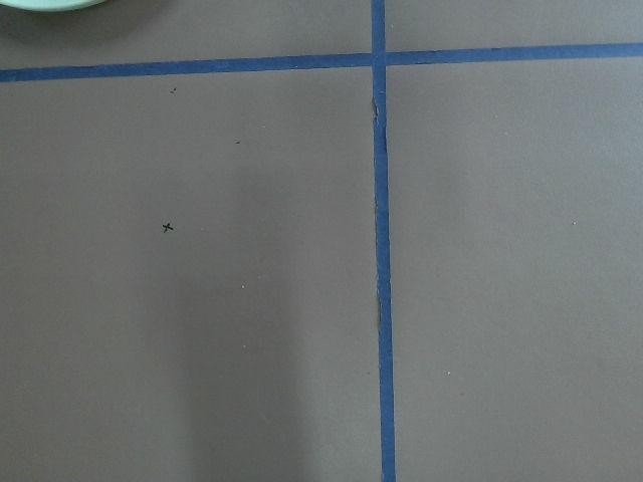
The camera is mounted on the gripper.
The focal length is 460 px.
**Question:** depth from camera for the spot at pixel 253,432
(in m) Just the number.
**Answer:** 0.361

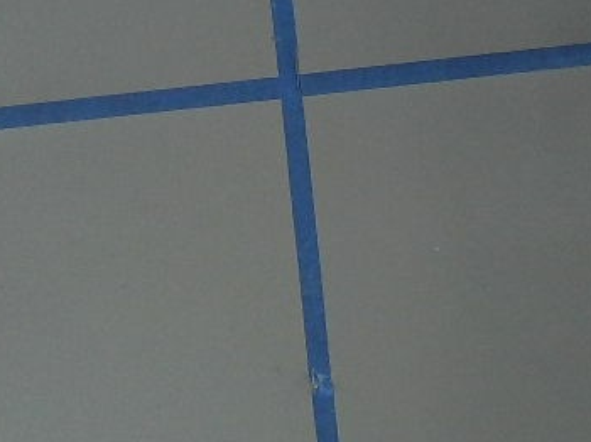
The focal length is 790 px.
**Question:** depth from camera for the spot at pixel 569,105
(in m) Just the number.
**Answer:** 0.358

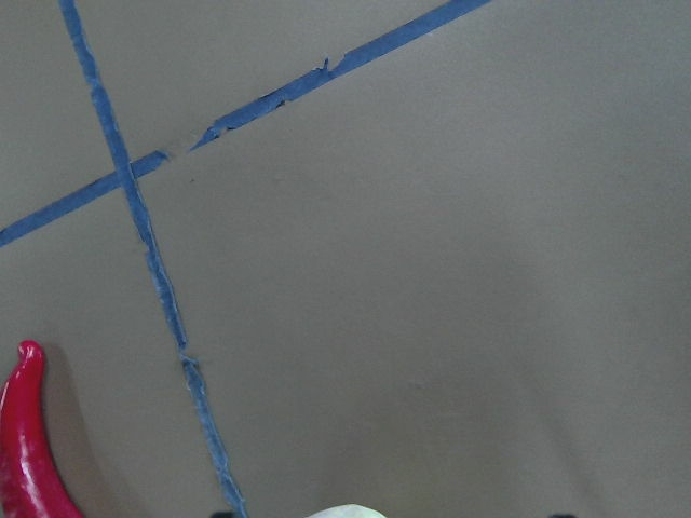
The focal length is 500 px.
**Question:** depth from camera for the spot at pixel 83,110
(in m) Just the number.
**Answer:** 0.300

